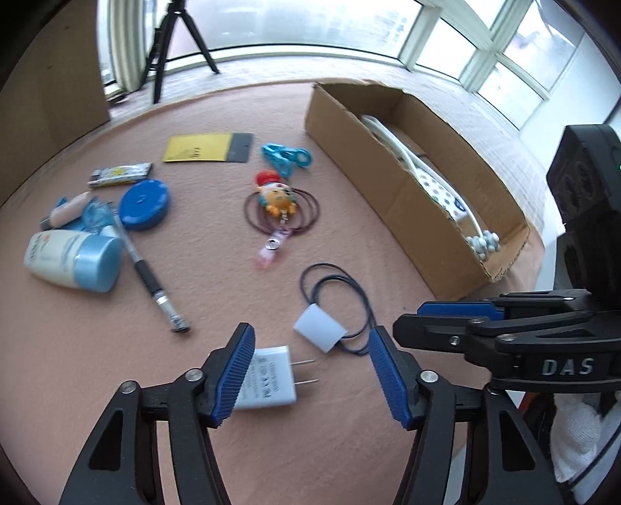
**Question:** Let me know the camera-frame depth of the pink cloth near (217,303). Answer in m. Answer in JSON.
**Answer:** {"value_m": 0.151}

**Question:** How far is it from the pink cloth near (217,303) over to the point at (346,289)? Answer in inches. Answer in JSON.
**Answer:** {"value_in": 3.6}

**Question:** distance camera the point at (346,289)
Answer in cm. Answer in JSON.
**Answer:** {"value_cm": 17.5}

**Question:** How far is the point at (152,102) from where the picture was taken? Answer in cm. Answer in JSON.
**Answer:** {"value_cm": 23.8}

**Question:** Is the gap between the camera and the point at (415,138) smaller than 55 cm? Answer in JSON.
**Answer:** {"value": true}

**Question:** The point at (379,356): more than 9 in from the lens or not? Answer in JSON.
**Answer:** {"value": false}

